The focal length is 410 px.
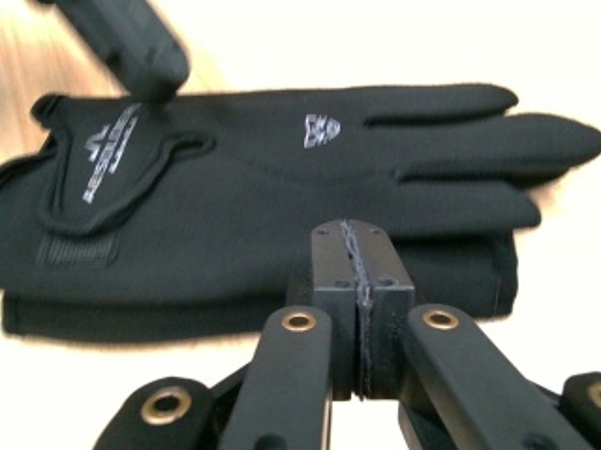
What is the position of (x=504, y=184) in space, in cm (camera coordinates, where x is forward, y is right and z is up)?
(16.6, 8.4, 1.7)

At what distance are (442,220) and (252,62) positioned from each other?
0.140 metres

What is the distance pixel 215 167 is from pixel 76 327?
79 mm

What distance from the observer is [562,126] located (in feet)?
0.560

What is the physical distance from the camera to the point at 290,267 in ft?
0.459

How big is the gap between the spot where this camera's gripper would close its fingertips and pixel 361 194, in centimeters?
5.5

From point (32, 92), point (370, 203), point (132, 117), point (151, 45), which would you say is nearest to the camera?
point (151, 45)

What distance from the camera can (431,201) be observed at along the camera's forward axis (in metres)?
0.161

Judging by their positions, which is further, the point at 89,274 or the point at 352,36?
the point at 352,36

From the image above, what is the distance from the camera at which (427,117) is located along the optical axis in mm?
179

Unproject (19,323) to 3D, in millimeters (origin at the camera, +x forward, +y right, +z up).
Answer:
(149, -101, -36)

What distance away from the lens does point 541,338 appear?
0.485 feet

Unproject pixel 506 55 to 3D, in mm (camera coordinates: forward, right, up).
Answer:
(230, 118, 98)

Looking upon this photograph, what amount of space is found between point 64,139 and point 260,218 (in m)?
0.092

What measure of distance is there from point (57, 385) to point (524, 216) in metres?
0.184

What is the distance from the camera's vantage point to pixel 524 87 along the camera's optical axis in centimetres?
21.6

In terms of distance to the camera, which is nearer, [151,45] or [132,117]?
[151,45]

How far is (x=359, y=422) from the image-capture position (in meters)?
0.134

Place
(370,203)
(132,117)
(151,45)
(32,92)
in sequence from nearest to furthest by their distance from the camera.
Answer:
(151,45)
(370,203)
(132,117)
(32,92)

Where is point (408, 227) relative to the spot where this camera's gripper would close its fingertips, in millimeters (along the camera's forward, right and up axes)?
(41, 29, 5)

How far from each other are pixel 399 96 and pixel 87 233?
0.140m

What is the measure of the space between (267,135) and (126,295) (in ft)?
0.279

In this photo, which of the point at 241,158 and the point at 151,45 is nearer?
the point at 151,45

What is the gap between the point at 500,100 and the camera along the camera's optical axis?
180 mm

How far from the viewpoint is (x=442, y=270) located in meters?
0.149

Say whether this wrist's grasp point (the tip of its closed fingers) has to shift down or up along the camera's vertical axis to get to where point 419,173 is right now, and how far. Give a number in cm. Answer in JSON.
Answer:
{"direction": "up", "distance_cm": 2.8}

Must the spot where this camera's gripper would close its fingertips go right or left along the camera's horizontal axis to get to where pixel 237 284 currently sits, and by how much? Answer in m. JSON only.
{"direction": "left", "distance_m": 0.033}
